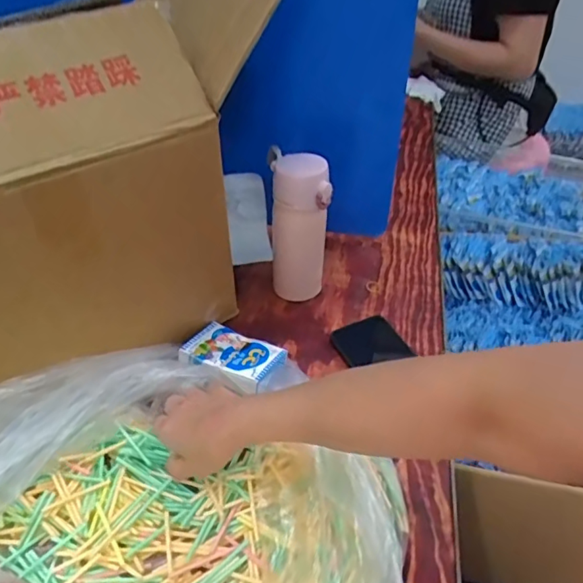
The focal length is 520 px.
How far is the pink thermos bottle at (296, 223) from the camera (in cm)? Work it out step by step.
Edges: (299, 153), (305, 301)
True span ≈ 19.2 cm
Apparent span = √((305 − 299)² + (301 − 153)²) = 148 px
Distance = focal length × true span ÷ apparent span = 520 × 19.2 ÷ 148 = 67.5 cm
